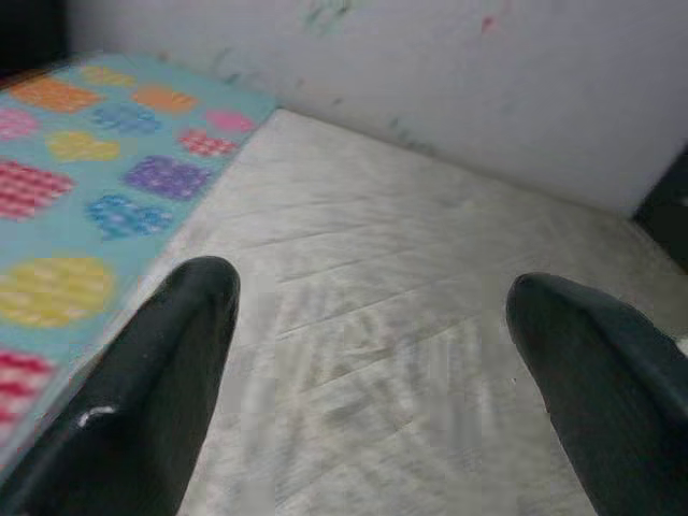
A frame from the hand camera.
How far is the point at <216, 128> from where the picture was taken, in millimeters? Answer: 1034
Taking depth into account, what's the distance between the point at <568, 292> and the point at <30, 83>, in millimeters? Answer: 1166
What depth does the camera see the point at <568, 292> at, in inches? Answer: 3.3
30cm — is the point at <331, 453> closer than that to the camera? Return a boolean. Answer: false
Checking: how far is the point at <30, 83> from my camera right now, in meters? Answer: 0.926
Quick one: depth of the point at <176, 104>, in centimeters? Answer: 106.5
